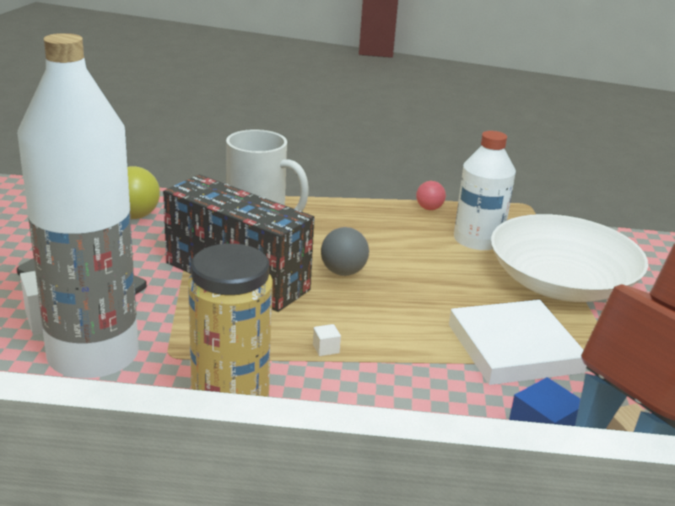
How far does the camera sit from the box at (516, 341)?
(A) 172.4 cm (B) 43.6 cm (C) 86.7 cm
C
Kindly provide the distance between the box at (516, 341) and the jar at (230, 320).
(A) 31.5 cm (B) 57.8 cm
A
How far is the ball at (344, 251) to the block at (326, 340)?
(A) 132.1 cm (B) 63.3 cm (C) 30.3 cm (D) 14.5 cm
D
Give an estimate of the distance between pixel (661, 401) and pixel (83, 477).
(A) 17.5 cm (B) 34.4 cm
B
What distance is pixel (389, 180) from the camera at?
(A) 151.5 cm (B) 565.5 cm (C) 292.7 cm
C
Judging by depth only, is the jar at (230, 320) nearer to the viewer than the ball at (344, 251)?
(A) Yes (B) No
A
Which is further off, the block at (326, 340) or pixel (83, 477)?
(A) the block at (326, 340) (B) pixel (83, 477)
A
